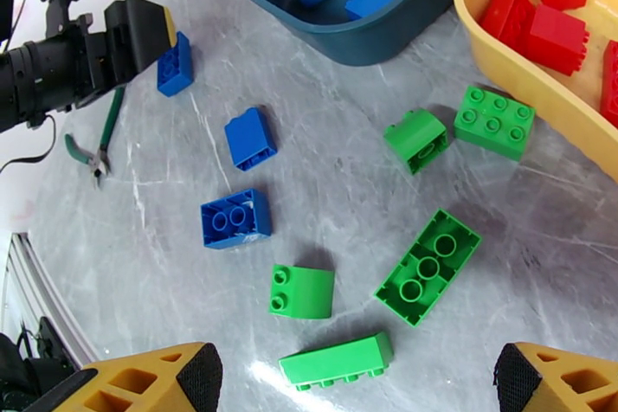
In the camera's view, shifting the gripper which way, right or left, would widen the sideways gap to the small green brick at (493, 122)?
left
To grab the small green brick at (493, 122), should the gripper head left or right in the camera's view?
right
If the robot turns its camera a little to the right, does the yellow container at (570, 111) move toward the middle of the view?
yes
